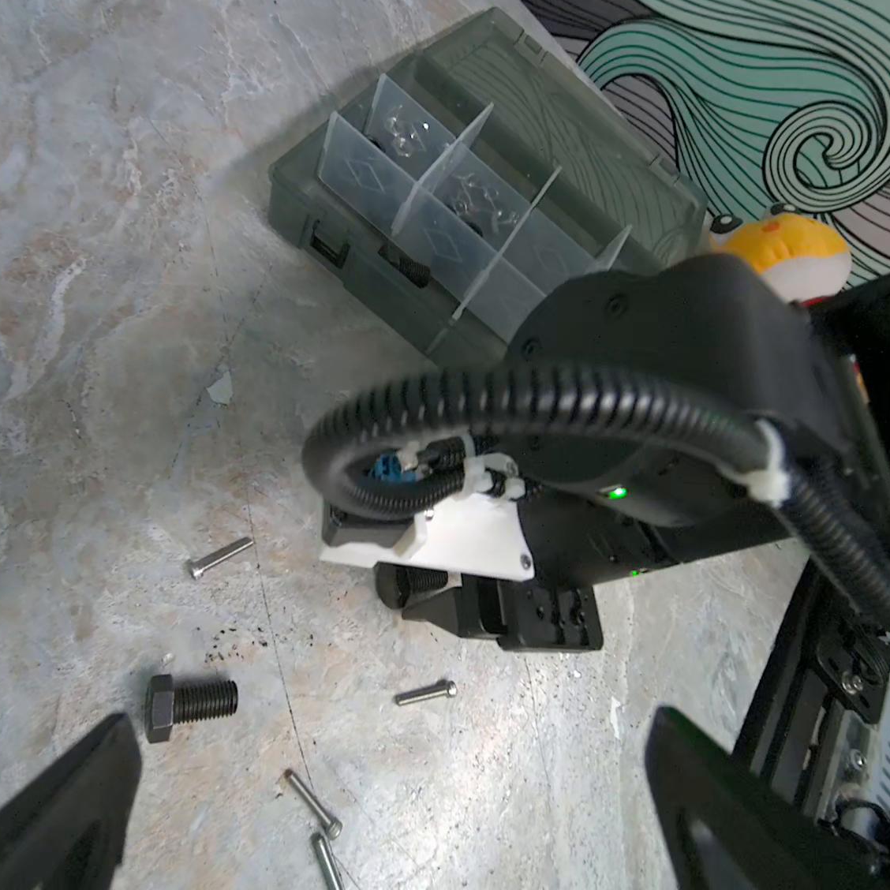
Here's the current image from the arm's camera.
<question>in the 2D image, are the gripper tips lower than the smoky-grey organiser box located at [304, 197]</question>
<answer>Yes</answer>
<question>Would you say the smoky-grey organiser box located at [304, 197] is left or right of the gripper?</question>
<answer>Left</answer>
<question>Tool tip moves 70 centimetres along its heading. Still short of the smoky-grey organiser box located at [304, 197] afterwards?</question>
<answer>No</answer>
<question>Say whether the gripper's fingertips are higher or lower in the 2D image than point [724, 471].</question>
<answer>Lower</answer>
